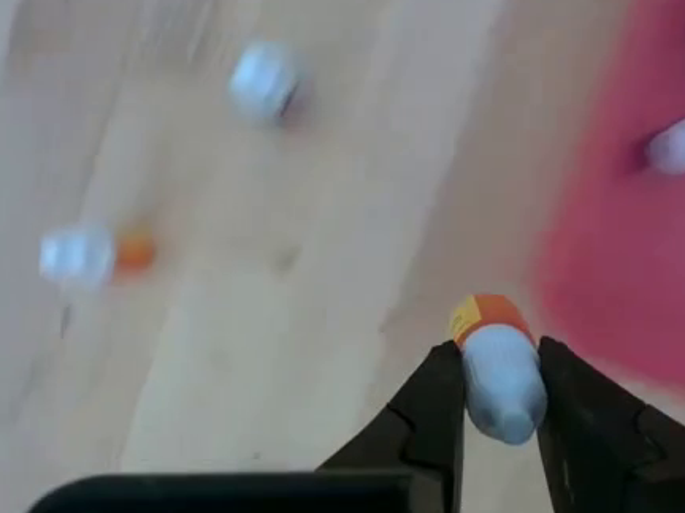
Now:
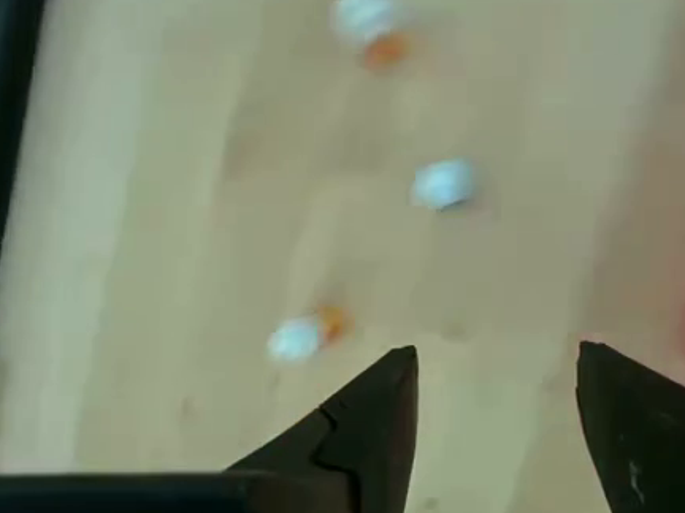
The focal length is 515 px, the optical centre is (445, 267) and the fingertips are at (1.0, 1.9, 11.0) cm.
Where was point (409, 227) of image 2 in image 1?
[232, 135]
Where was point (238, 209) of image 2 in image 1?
[21, 100]
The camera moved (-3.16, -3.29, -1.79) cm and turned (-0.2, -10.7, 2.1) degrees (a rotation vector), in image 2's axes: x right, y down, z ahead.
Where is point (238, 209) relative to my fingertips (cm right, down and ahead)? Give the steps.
Same point in image 1: (21, 100)
Lens distortion: small
Corrected for the turn = (21, 100) rotated by (0.2, 10.7, -2.1) degrees = (157, 130)
Disparity in x = 157 − 238 = -81 px
Pixels from centre = 157 − 445 = -288 px
Depth = (focal length × move right − pixels from centre × move ahead) / disparity = (515 × (-3.16) − (-288) × (-1.79)) / (-81) = (-1627.4 − 515.52) / (-81) = -2142.92 / (-81) = 26.5 cm
Right of the camera = (x − centre x) × depth / focal length = (238 − 445) × 26.5 / 515 = -10.7 cm
Down from the camera = (y − centre y) × depth / focal length = (209 − 267) × 26.5 / 515 = -3.0 cm
From the fingertips = (right, down, depth) − fingertips = (-10.7, -3.0, 26.5) − (1.0, 1.9, 11.0) = (-11.7, -4.9, 15.5) cm
Would the fingertips close on that exact spot? no
